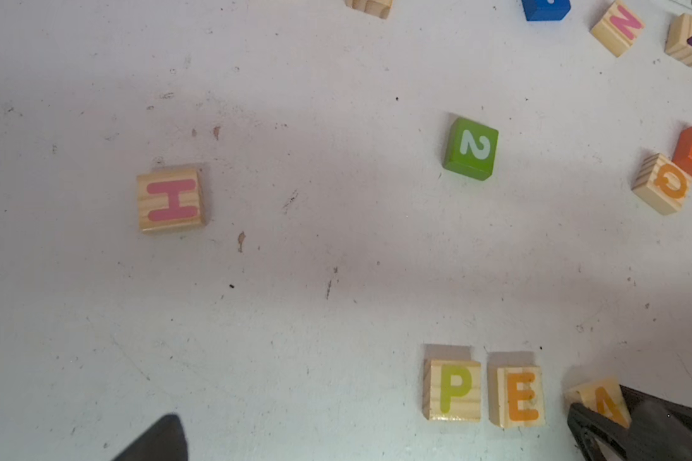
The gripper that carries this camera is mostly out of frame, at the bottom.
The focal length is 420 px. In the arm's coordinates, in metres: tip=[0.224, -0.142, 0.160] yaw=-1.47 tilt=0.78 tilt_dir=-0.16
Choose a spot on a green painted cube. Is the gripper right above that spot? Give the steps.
Green painted cube: at (474, 138)
Spot straight below the gripper: (320, 374)
Offset right in the image ≈ 0.091 m
Offset up in the image ≈ 0.134 m
Image right, in the arm's axes = (cos(yaw), sin(yaw)) = (cos(-1.47), sin(-1.47)) = (0.101, -0.995)
Image up, in the arm's axes = (-sin(yaw), cos(yaw)) = (0.995, 0.101)
Move = offset right × image right + offset up × image up = 0.091 × (0.101, -0.995) + 0.134 × (0.995, 0.101) = (0.143, -0.077) m
New position = tip + move = (0.224, -0.142) + (0.143, -0.077) = (0.367, -0.219) m
Length of the move = √(0.143² + (-0.077)²) = 0.162 m
Lined up (within 0.02 m)? 0.162 ≥ 0.02, so no
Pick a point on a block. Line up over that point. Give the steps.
Block: at (167, 188)
Spot straight below the gripper: (320, 374)
Offset right in the image ≈ -0.086 m
Offset up in the image ≈ 0.091 m
Image right, in the arm's axes = (cos(yaw), sin(yaw)) = (cos(-1.47), sin(-1.47)) = (0.101, -0.995)
Image up, in the arm's axes = (-sin(yaw), cos(yaw)) = (0.995, 0.101)
Move = offset right × image right + offset up × image up = -0.086 × (0.101, -0.995) + 0.091 × (0.995, 0.101) = (0.082, 0.095) m
New position = tip + move = (0.224, -0.142) + (0.082, 0.095) = (0.306, -0.047) m
Length of the move = √(0.082² + 0.095²) = 0.125 m
Lined up already (within 0.02 m)? 0.125 ≥ 0.02, so no
